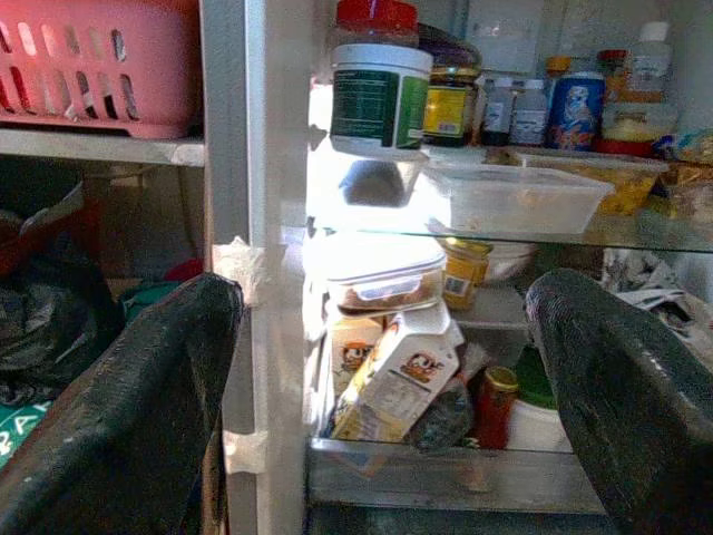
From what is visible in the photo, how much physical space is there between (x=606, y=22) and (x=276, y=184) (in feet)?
1.913

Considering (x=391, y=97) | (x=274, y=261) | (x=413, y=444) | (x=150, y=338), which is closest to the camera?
(x=150, y=338)

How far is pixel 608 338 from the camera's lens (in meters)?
0.070

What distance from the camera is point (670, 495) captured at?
6.1cm

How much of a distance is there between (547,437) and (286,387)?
0.319 metres

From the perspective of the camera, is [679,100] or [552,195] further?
[679,100]

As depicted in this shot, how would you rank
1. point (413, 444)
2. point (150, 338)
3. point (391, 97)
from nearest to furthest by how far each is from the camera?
point (150, 338)
point (391, 97)
point (413, 444)

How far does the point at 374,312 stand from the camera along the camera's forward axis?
495 mm

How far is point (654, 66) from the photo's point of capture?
57.9 cm

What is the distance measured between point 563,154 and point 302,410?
0.425m

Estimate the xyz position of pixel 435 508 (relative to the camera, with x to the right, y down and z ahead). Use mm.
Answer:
(96, 300, 550)

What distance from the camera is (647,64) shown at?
1.897 ft

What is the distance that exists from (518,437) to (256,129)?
0.451 meters

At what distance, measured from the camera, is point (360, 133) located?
0.392 meters

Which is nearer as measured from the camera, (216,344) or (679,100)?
(216,344)

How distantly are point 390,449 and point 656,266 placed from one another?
1.268 ft

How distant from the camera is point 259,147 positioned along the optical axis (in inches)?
10.13

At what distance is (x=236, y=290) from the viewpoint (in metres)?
0.099

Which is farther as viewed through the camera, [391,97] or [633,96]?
[633,96]

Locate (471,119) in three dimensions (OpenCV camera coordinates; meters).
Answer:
(0.136, -0.168, 0.532)

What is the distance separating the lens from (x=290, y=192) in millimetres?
331

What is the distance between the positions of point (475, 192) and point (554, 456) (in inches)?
12.88

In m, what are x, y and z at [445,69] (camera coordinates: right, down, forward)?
(0.100, -0.217, 0.510)
